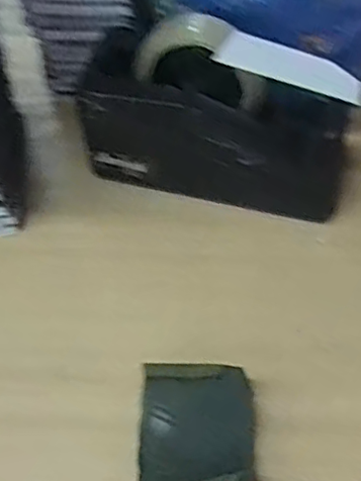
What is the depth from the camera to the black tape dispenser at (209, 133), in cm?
45.3
